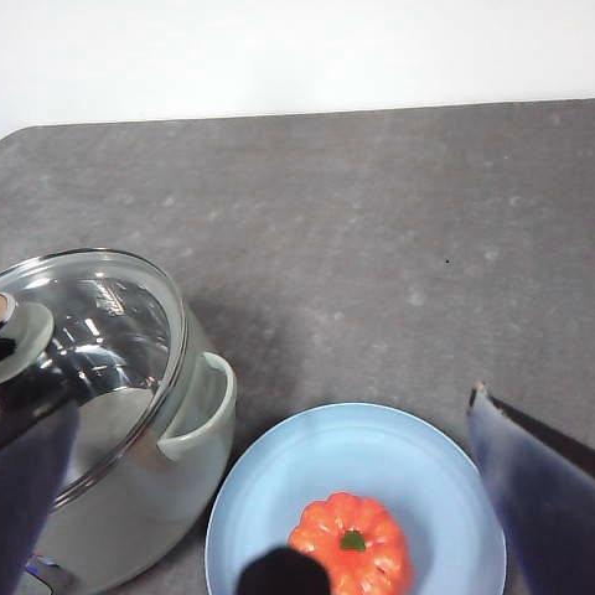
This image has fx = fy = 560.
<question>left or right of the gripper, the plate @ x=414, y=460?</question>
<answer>right</answer>
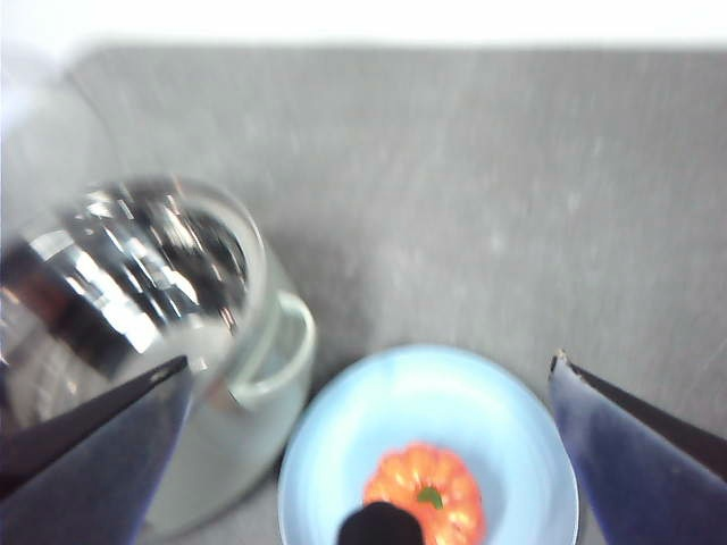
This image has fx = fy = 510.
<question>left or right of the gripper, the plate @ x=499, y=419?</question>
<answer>right</answer>
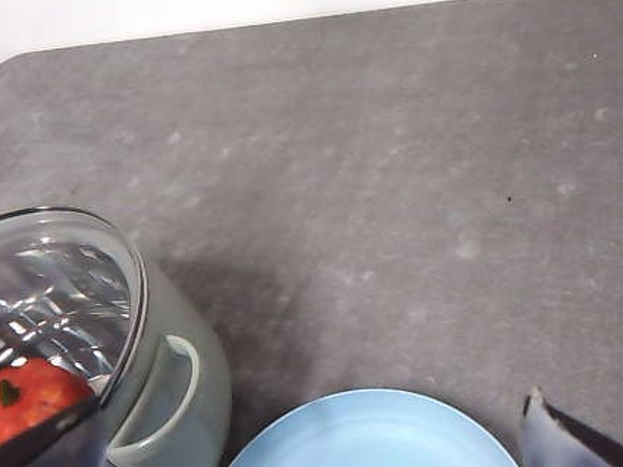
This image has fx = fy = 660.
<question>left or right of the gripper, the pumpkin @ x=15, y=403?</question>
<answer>left</answer>
